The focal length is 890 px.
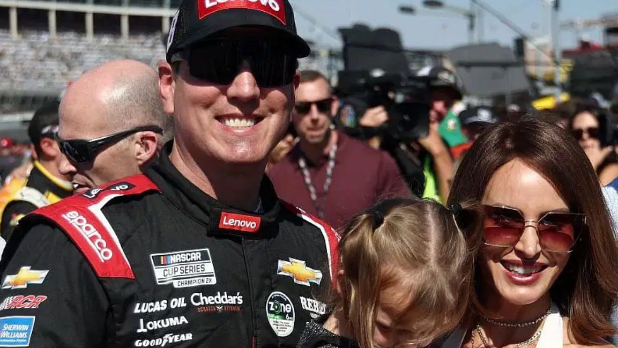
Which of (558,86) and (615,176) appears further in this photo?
(558,86)

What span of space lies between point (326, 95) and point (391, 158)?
28.7 inches

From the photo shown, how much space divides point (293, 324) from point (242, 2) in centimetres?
87

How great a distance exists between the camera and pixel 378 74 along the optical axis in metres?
6.79

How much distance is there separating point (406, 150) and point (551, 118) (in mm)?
3906

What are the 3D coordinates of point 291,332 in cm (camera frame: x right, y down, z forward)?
(-5, 43, 238)

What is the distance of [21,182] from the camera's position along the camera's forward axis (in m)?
6.51

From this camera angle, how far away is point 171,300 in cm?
219

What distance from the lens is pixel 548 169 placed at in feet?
7.85

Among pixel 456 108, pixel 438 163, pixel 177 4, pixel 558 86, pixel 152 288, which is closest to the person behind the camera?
pixel 152 288

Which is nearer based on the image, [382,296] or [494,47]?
[382,296]

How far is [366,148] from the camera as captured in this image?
236 inches

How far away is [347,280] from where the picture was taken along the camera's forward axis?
225 centimetres

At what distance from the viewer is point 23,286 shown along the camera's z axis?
6.82 feet

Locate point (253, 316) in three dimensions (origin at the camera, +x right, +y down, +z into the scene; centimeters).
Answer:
(-15, 37, 231)

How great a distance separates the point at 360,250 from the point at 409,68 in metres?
6.94

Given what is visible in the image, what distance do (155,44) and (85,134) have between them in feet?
16.7

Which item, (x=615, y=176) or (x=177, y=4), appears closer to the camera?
(x=177, y=4)

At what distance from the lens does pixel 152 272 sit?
7.19 ft

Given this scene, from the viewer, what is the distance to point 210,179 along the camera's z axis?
7.89 ft

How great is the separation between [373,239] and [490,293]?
50 centimetres

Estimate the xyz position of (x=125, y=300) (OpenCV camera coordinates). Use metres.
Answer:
(-0.44, 0.30, 2.13)

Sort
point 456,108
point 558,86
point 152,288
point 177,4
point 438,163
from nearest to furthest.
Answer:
1. point 152,288
2. point 177,4
3. point 438,163
4. point 456,108
5. point 558,86
